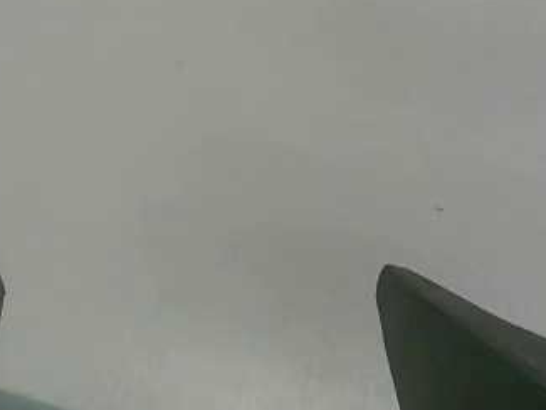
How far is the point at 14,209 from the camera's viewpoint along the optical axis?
0.456 m

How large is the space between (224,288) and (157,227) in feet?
0.209

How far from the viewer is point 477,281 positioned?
0.417 metres

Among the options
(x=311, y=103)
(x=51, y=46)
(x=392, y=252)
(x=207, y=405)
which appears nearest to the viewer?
(x=207, y=405)

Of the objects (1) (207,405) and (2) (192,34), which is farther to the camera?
(2) (192,34)

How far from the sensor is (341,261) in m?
0.427

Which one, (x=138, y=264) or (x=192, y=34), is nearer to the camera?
(x=138, y=264)

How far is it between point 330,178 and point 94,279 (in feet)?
0.565

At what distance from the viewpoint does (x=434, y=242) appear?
16.84 inches

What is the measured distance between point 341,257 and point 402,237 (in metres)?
0.040

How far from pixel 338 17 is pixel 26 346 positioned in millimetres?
324

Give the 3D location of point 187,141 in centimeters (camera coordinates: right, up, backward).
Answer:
(-6.2, 4.5, -46.6)

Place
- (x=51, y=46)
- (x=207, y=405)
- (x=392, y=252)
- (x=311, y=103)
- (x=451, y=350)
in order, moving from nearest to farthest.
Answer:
(x=451, y=350) → (x=207, y=405) → (x=392, y=252) → (x=311, y=103) → (x=51, y=46)

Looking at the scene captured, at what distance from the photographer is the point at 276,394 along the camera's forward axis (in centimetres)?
39.9

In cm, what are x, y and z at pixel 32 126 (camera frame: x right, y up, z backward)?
(-18.3, 6.0, -48.0)

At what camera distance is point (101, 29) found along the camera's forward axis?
1.669 feet

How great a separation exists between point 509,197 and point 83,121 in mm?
300

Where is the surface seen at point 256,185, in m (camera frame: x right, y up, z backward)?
(-0.012, 0.013, -0.451)

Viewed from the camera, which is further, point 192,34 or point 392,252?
point 192,34

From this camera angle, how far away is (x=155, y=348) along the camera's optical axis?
413 mm

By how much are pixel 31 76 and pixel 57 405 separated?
254 millimetres

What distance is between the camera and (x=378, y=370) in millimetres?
401

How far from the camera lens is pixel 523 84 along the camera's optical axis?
1.522 feet
